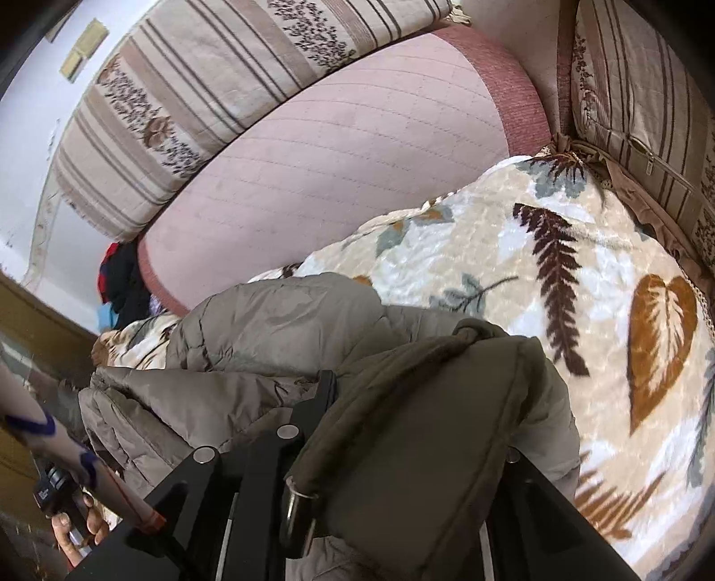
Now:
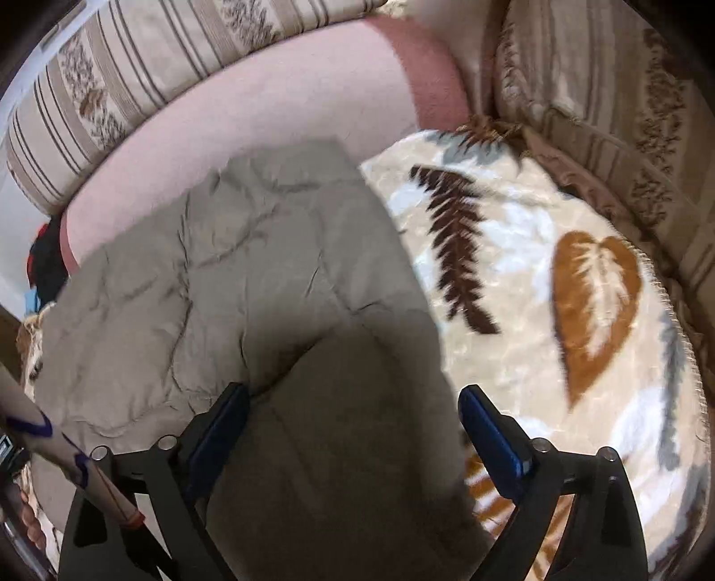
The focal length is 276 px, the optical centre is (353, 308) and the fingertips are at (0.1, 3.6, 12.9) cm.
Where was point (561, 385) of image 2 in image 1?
[627, 416]
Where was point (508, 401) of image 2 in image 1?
[590, 428]
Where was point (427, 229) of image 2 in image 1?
[534, 276]
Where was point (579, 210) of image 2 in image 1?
[653, 251]
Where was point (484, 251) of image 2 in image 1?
[580, 299]
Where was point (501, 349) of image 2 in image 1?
[589, 388]
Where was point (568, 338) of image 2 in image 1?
[636, 378]
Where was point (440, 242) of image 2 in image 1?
[546, 291]
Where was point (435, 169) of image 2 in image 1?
[535, 208]
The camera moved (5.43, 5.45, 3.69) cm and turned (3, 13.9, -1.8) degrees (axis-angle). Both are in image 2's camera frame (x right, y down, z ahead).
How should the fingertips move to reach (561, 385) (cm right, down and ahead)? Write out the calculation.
Same point in image 1: (627, 416)
Lens distortion: too large to triangulate
Estimated depth ≈ 13.6 cm
Right of the camera ≈ 13.6 cm
Down from the camera ≈ 5.0 cm
Offset = (right, down, depth) - fingertips = (13.6, 5.0, 13.6) - (0.1, 3.6, 12.9) = (13.5, 1.4, 0.7) cm
Between the fingers? no
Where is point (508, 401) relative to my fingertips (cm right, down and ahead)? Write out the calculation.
Same point in image 1: (590, 428)
Lens distortion: too large to triangulate
Estimated depth ≈ 14.4 cm
Right of the camera ≈ 9.6 cm
Down from the camera ≈ 5.7 cm
Offset = (right, down, depth) - fingertips = (9.6, 5.7, 14.4) - (0.1, 3.6, 12.9) = (9.5, 2.1, 1.5) cm
Between the fingers? no
